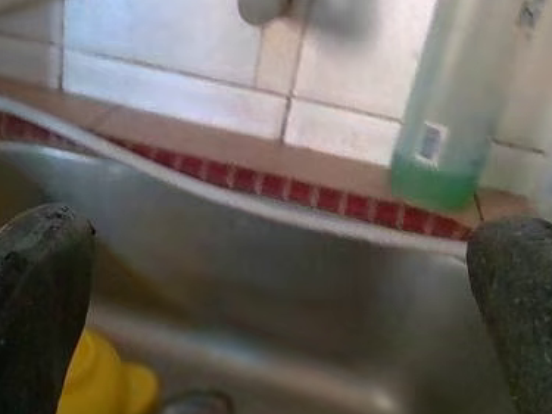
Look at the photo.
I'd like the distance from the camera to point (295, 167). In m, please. 0.436
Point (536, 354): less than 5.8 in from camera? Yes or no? Yes.
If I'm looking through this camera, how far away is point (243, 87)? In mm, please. 461
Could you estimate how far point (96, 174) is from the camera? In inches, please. 15.8
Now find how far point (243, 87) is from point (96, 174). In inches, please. 5.4
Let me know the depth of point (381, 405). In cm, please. 41.3
